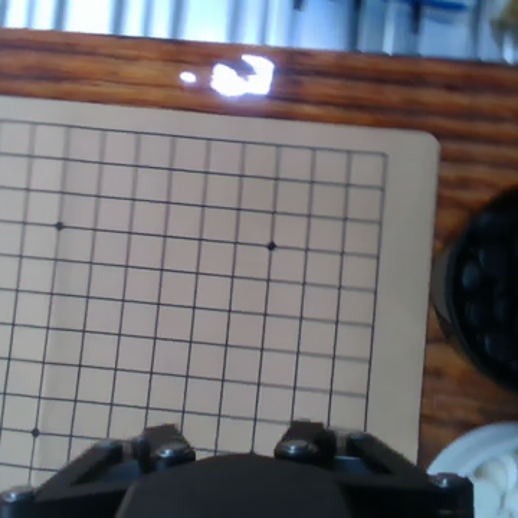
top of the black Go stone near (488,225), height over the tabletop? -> 4.6 cm
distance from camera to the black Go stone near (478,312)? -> 38.2 cm
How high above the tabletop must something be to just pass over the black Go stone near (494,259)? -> 4.4 cm
